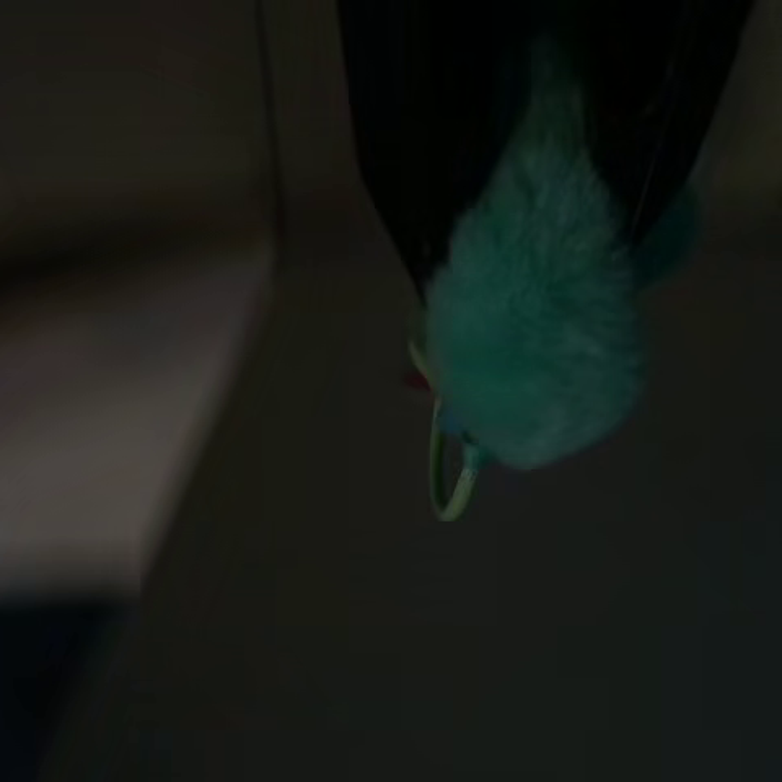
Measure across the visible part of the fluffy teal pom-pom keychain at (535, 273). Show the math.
Real size ≈ 2.5 cm
Endpoints: (427, 289), (630, 260)
Apparent size = √((630 − 427)² + (289 − 260)²) = 205 px
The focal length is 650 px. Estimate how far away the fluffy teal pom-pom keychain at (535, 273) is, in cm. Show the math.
Depth = focal length × real size ÷ apparent size = 650 × 2.5 ÷ 205 = 7.9 cm
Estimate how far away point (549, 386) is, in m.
0.078
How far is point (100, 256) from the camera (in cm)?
81.5
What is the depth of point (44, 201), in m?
0.791
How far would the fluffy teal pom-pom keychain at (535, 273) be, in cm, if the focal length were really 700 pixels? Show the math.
Depth = focal length × real size ÷ apparent size = 700 × 2.5 ÷ 205 = 8.5 cm
